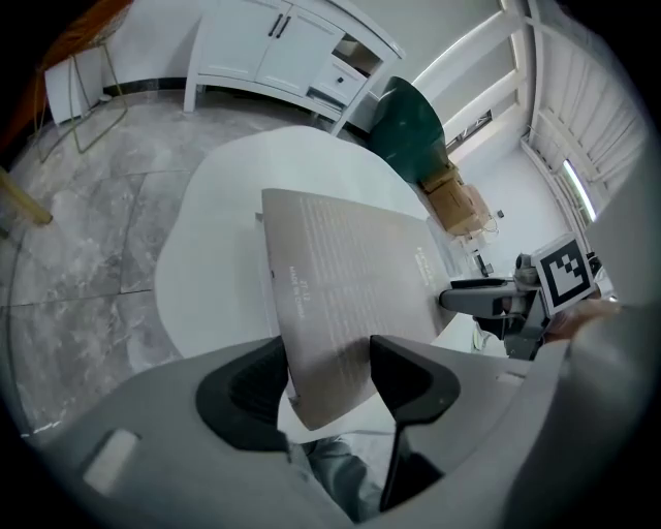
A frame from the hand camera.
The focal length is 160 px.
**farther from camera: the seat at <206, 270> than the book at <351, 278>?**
yes

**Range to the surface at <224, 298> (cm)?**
About 15.4 cm from the camera.

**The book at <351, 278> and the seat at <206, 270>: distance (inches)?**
approx 6.2 in

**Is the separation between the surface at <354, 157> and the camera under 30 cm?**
no

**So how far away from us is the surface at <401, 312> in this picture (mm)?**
Roughly 118 mm.

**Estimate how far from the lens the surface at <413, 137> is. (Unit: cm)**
I'd say 90.9 cm.

